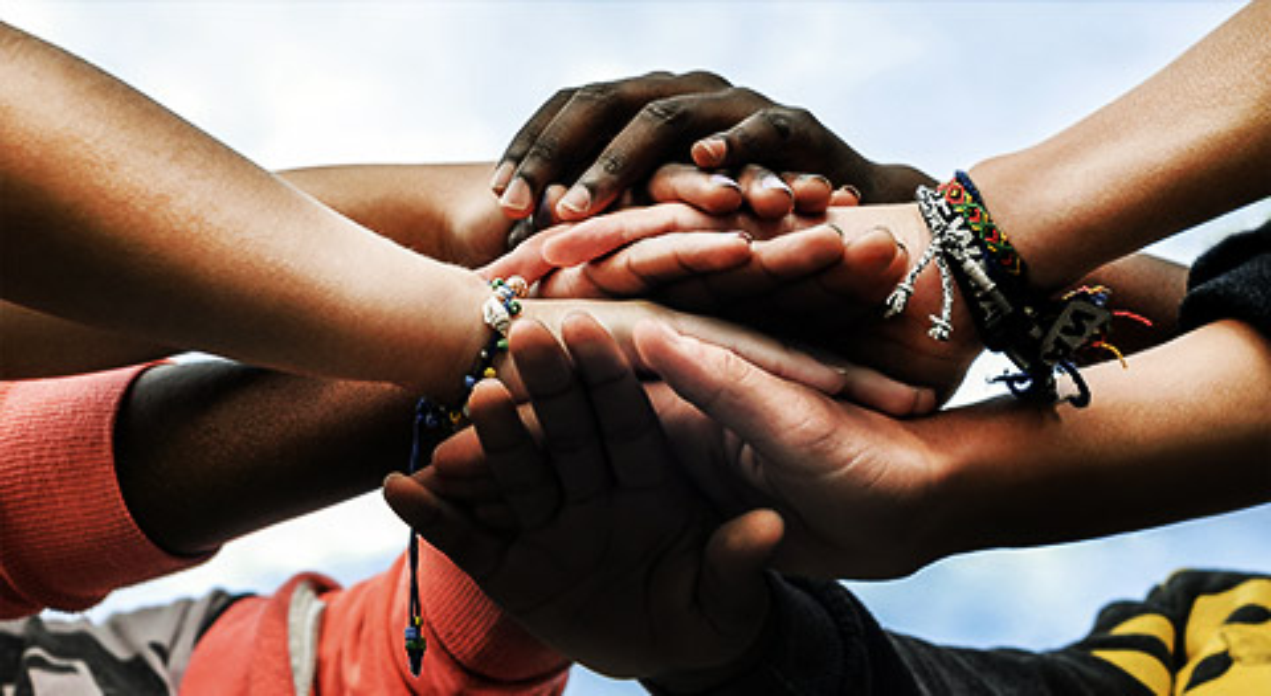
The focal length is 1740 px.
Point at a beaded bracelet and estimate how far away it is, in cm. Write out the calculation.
Position in the image: (454, 419)
Opposite edges: (411, 673), (496, 281)
Size in pixels = sqrt((496 - 411)^2 + (673 - 281)^2) = 401 px
Physical size ≈ 15.0 cm
Distance from the camera = focal length * physical size / size in pixels = 1740 * 15.0 / 401 = 65.1 cm
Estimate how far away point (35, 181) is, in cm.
55.6
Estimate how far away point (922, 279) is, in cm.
65.1
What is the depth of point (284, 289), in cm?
59.3
